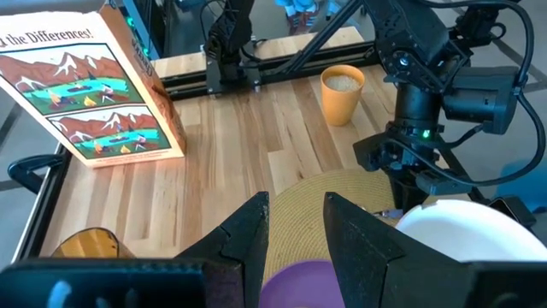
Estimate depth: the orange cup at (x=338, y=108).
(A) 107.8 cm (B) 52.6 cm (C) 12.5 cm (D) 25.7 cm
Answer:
(B) 52.6 cm
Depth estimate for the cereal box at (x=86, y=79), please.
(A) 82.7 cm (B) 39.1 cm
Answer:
(B) 39.1 cm
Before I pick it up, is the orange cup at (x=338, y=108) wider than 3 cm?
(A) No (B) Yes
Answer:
(B) Yes
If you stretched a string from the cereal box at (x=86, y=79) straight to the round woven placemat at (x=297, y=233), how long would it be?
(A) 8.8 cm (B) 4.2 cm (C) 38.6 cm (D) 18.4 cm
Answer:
(C) 38.6 cm
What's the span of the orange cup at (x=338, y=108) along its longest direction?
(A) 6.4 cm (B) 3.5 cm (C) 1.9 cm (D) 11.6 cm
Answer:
(D) 11.6 cm
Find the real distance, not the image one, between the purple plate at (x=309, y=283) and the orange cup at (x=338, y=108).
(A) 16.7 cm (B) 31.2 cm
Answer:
(B) 31.2 cm
